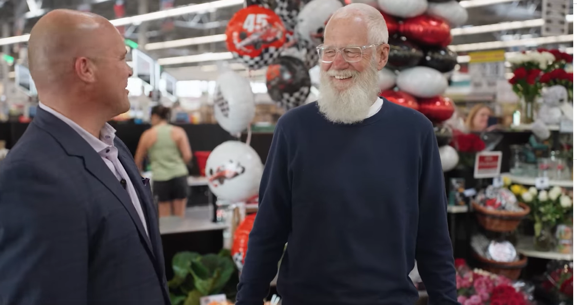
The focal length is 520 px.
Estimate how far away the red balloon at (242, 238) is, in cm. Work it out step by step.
Edges: (254, 212), (239, 270)
Physical span ≈ 35.8 cm
Span in the image = √((254 − 239)² + (270 − 212)²) = 60 px
Distance = focal length × physical span ÷ span in the image = 520 × 35.8 ÷ 60 = 310.3 cm
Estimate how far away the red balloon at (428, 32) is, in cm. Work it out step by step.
Edges: (399, 23), (451, 38)
Physical span ≈ 33.4 cm
Span in the image = √((451 − 399)² + (38 − 23)²) = 54 px
Distance = focal length × physical span ÷ span in the image = 520 × 33.4 ÷ 54 = 321.6 cm
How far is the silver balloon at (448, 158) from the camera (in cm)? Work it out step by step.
Edges: (446, 144), (451, 170)
Physical span ≈ 17.6 cm
Span in the image = √((451 − 446)² + (170 − 144)²) = 26 px
Distance = focal length × physical span ÷ span in the image = 520 × 17.6 ÷ 26 = 352.0 cm
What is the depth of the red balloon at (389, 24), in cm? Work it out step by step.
Edges: (381, 11), (391, 34)
Physical span ≈ 15.9 cm
Span in the image = √((391 − 381)² + (34 − 11)²) = 25 px
Distance = focal length × physical span ÷ span in the image = 520 × 15.9 ÷ 25 = 330.7 cm
